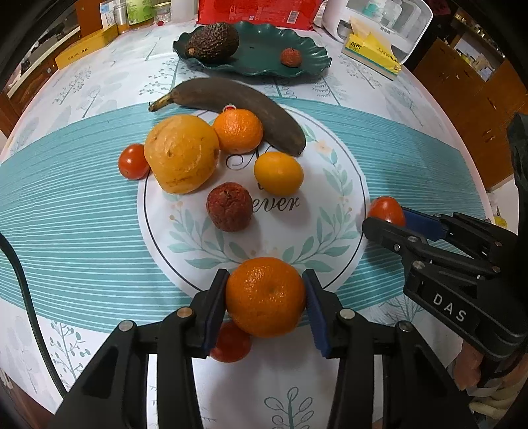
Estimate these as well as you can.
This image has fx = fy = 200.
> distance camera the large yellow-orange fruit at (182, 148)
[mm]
I'd say 109 mm.
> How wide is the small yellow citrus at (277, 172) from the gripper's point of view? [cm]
I'd estimate 3.6 cm.
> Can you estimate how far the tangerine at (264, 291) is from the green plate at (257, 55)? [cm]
Straight line: 31.0 cm.
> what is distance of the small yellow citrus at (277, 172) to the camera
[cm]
The camera is 13.5 cm from the small yellow citrus at (277, 172).
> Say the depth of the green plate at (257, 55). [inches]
Approximately 8.8 in.
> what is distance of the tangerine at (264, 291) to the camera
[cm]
It's roughly 9.4 cm from the lens.
